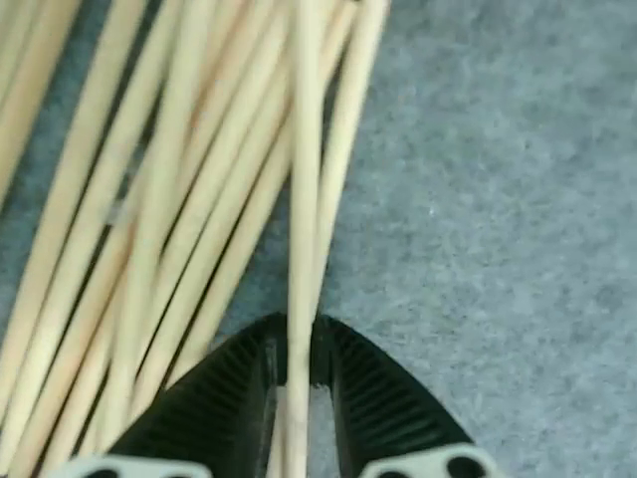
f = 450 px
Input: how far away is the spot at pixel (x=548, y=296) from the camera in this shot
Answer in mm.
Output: 129mm.
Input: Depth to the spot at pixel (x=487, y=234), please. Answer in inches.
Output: 4.8in.
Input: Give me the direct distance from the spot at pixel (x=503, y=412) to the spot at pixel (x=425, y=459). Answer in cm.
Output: 7.8cm.
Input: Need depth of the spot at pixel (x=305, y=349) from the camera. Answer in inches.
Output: 4.7in.
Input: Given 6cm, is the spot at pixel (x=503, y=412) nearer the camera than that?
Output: Nope.
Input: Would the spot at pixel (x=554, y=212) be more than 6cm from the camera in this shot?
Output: Yep.
